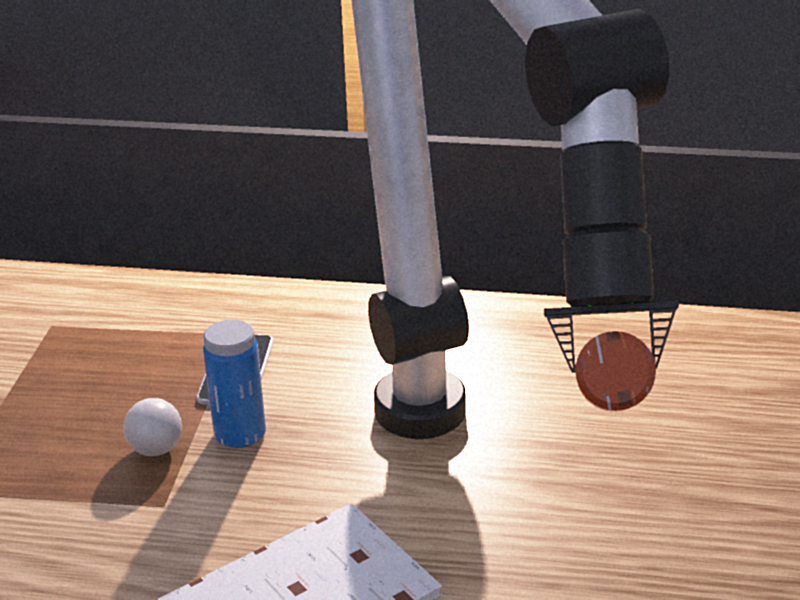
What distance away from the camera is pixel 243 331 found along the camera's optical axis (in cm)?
150.1

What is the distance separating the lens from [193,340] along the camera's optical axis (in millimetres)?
1752

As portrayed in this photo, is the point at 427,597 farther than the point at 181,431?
No

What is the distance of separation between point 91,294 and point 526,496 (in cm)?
72.7

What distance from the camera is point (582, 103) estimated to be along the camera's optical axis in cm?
109.2

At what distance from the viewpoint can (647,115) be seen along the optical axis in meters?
4.219

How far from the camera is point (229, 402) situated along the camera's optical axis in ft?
4.969

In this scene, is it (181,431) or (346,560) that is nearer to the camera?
(346,560)

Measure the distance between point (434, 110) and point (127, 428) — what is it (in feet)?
9.559

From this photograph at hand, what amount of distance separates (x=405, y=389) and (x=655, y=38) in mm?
589

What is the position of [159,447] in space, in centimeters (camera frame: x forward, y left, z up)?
(151.6, 27.4, -16.8)

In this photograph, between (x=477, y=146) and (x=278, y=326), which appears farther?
(x=477, y=146)

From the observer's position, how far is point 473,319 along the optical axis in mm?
1778

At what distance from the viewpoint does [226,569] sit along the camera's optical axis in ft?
4.479

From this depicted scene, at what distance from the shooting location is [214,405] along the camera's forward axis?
1.528m

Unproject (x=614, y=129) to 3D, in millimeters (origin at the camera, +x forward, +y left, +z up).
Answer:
(1092, -176, 140)

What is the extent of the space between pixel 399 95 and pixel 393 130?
0.125 feet

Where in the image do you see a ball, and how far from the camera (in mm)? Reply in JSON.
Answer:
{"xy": [152, 427], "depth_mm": 1506}
